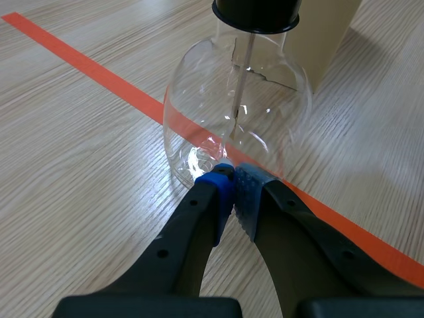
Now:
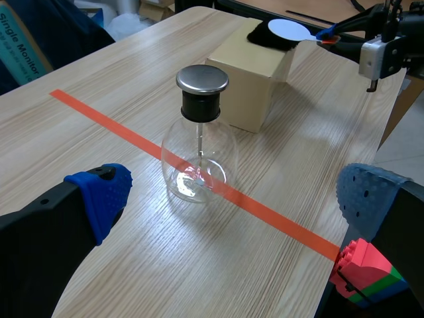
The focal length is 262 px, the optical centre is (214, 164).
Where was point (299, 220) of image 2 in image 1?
[401, 245]
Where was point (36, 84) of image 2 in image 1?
out of view
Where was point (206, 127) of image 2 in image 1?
[266, 49]
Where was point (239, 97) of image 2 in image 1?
[297, 28]
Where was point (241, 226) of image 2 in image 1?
hidden
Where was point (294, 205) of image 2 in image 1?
[387, 215]
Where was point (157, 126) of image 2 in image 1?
[159, 72]
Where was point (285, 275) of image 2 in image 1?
out of view
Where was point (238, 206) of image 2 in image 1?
hidden
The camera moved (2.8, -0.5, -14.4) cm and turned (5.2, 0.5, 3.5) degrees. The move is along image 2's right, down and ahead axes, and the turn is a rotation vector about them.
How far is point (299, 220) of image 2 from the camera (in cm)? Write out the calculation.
Same point in image 1: (401, 245)
Lens distortion: small
With the camera's turn undone = (401, 245) rotated by (-5.2, -0.5, -3.5) degrees = (409, 259)
Parallax in x = 409 - 299 = 110 px
Pixels from centre = 409 - 214 = 195 px
Depth = (focal length * move right - pixels from centre * move ahead) / parallax = (262 * 2.8 - 195 * (-14.4)) / 110 = (733.6 - (-2808)) / 110 = 3541.6 / 110 = 32.2 cm
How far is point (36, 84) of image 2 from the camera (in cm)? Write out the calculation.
Same point in image 1: out of view, so can't triangulate
Depth ≈ 48.9 cm
